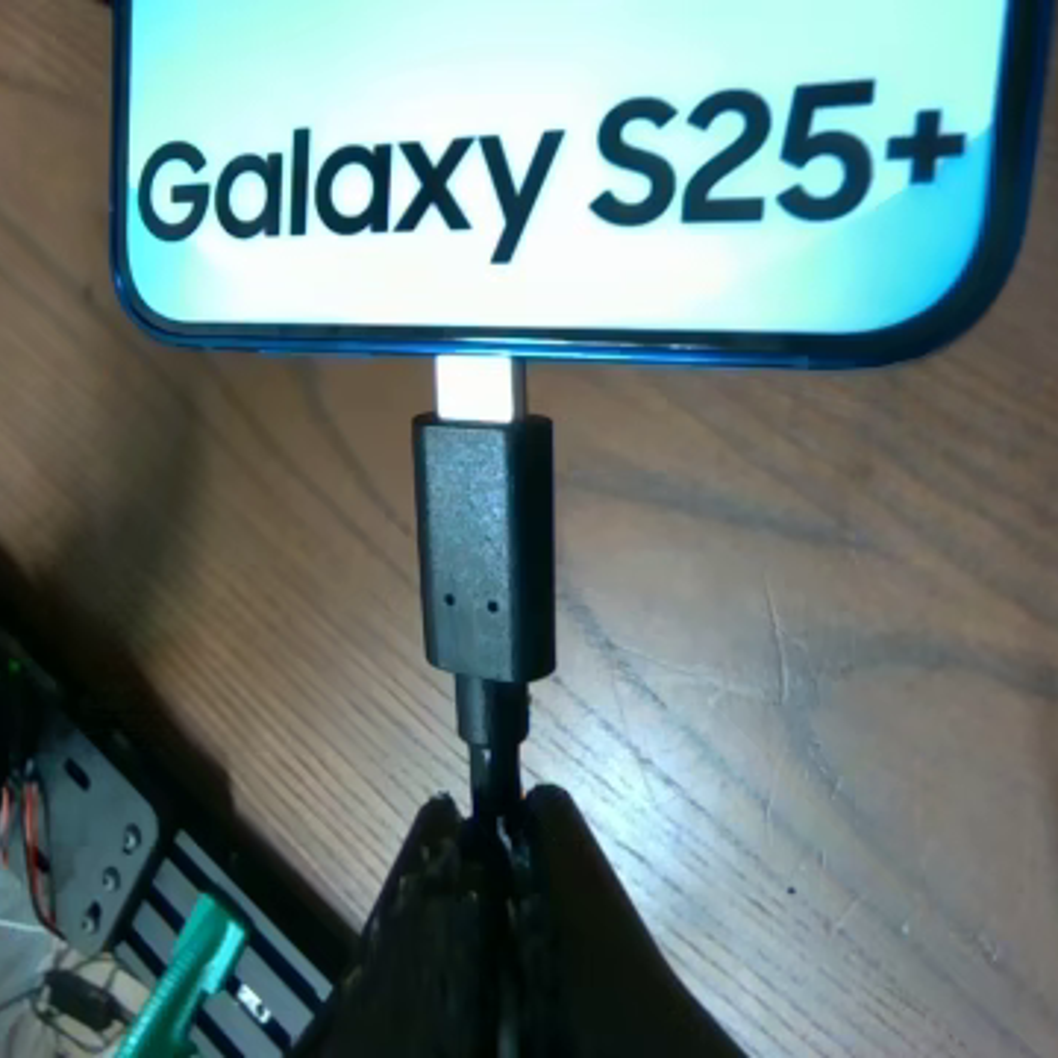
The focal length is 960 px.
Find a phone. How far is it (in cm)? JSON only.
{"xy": [692, 180], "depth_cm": 6.7}
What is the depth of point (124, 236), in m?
0.089
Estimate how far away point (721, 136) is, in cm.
6.6
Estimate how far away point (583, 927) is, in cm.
6.6
